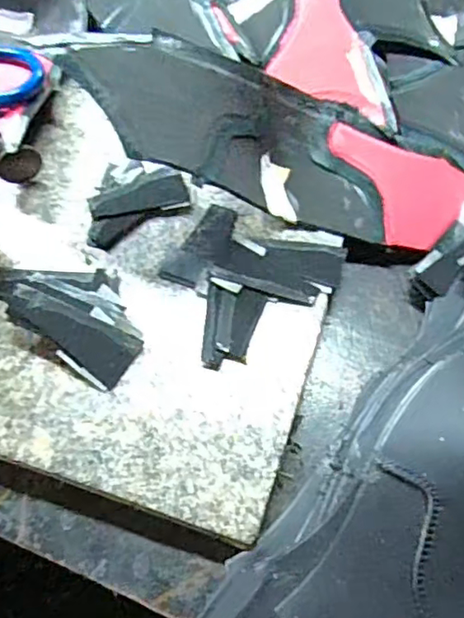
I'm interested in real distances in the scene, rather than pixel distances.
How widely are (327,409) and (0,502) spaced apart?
0.194 metres

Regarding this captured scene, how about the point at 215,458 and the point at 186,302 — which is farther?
the point at 186,302

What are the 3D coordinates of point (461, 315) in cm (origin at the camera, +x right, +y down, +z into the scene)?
(13.4, 0.4, 33.9)

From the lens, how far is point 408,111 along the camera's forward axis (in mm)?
436

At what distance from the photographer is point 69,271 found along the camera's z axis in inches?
14.84

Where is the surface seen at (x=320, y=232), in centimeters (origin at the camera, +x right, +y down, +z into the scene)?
(5.9, -5.1, 39.3)

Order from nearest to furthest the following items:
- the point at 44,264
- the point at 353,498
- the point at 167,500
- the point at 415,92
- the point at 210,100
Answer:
1. the point at 353,498
2. the point at 167,500
3. the point at 210,100
4. the point at 44,264
5. the point at 415,92

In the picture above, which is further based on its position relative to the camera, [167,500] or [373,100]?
[373,100]

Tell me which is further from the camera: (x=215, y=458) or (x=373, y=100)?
(x=373, y=100)

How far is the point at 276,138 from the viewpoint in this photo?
0.409 m

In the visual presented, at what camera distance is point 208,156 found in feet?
1.116

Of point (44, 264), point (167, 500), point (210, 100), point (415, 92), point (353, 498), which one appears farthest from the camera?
point (415, 92)

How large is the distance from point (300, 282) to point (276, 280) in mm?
15

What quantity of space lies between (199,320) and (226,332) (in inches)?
0.75

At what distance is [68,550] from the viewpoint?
31.2 cm

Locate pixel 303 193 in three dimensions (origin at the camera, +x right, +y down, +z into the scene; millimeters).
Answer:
(49, -79, 403)

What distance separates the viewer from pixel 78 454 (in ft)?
1.048

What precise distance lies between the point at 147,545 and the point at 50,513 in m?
0.057

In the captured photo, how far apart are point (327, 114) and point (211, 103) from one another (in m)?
0.105

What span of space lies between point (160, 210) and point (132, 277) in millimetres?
56

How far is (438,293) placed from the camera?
370 millimetres

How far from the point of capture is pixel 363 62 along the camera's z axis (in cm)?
42.1

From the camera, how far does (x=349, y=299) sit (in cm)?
39.1
